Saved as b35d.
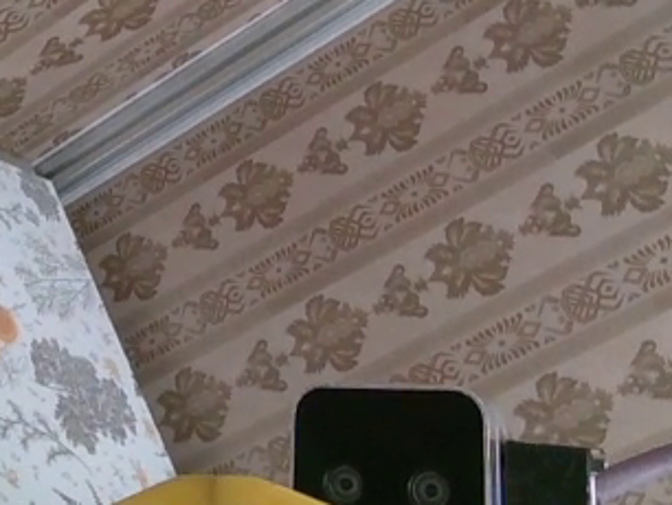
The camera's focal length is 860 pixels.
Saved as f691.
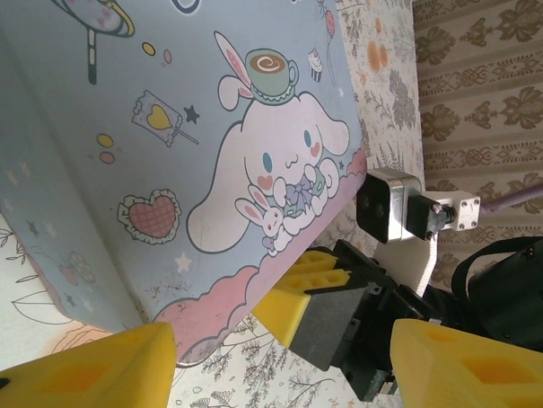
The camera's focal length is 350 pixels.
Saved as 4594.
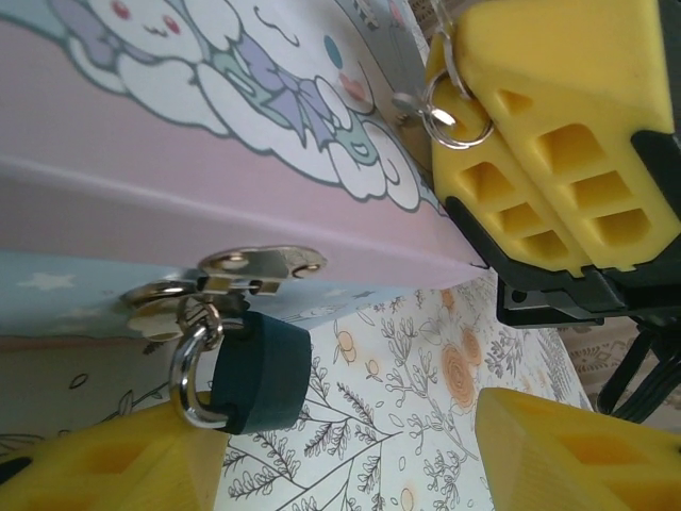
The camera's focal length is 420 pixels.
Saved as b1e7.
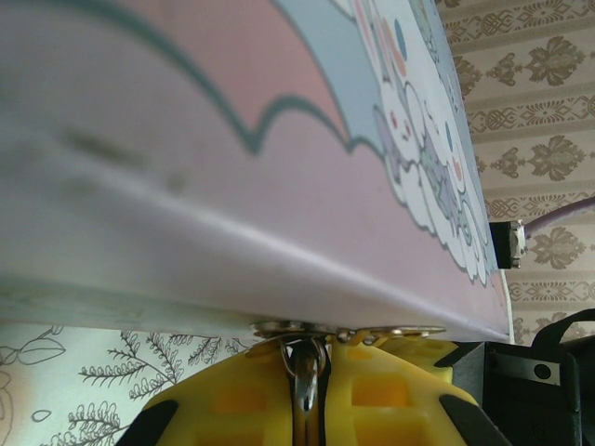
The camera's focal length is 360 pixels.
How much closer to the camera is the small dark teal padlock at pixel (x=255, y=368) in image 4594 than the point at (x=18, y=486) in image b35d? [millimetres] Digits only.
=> 407
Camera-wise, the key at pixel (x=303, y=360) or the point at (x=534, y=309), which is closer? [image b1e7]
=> key at pixel (x=303, y=360)
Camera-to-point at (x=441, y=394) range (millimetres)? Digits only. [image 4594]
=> 226
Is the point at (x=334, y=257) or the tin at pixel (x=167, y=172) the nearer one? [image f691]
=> tin at pixel (x=167, y=172)
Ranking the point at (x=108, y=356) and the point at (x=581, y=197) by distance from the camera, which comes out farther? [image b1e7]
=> point at (x=581, y=197)
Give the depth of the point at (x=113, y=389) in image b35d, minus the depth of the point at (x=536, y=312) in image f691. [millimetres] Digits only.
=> 478
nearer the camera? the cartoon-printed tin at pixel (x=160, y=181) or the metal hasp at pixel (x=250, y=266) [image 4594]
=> cartoon-printed tin
